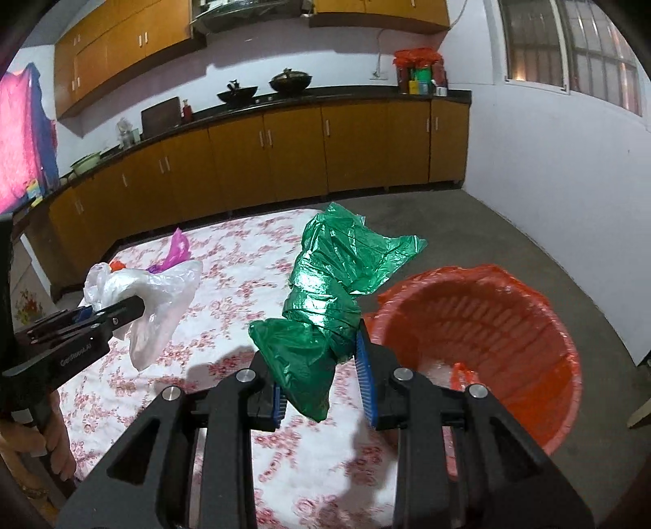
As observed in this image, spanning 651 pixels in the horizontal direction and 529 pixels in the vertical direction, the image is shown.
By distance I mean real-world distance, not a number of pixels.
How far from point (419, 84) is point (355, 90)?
0.546 meters

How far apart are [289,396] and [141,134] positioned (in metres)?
2.542

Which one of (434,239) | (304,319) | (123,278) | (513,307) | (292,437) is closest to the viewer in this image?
(304,319)

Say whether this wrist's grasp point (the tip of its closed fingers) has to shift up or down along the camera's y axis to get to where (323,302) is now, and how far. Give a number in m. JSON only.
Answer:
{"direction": "up", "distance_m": 0.020}

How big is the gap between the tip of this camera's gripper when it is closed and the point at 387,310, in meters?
0.167

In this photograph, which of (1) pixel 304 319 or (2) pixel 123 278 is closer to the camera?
(1) pixel 304 319

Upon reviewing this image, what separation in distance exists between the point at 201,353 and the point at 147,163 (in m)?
1.772

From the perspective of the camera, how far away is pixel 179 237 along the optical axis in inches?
14.91

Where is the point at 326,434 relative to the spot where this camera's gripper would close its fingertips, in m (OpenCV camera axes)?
(0.000, 0.105, 0.046)

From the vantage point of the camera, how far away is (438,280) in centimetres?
31.5

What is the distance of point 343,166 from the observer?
1635 mm

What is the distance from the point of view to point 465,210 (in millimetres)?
1536

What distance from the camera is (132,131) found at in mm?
1443

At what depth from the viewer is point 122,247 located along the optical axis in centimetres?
162.7

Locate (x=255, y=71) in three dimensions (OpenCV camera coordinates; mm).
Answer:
(-575, -1585, 1539)

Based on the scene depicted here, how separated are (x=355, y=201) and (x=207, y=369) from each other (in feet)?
5.487

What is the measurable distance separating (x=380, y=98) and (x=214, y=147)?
114.4 cm

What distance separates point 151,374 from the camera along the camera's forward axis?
8.87 inches

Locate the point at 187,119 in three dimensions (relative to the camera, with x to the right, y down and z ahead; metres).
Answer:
(-1.162, -1.218, 1.614)

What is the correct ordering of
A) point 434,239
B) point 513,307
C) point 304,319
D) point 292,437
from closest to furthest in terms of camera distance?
point 304,319 < point 292,437 < point 513,307 < point 434,239

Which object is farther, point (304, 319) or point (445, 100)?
point (445, 100)

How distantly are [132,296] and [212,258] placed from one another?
27.2 cm

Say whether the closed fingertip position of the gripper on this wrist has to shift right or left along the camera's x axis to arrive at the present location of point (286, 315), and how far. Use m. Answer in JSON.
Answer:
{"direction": "left", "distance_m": 0.018}

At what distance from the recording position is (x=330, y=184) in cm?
170.1

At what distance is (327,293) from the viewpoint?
0.108 m

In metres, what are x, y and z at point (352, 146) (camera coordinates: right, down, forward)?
(0.179, -0.800, 1.558)

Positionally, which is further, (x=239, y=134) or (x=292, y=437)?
(x=239, y=134)
